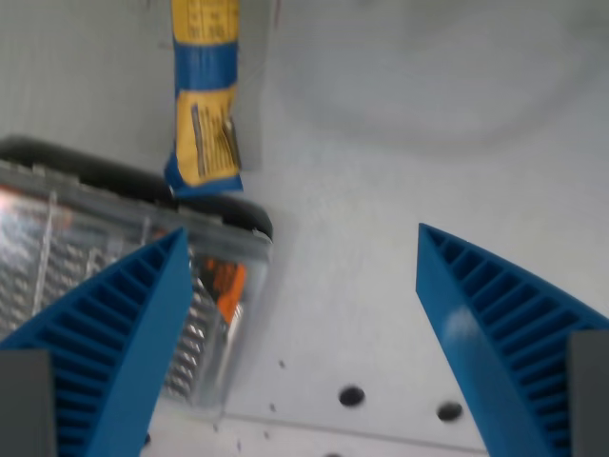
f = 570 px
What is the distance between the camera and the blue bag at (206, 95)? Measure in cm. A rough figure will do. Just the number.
28
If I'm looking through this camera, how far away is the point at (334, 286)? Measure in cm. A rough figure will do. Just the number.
36
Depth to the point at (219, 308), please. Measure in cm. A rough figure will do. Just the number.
34
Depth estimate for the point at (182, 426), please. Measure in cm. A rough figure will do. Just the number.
41
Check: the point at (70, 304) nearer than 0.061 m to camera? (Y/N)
N
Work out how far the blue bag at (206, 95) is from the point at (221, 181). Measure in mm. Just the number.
48
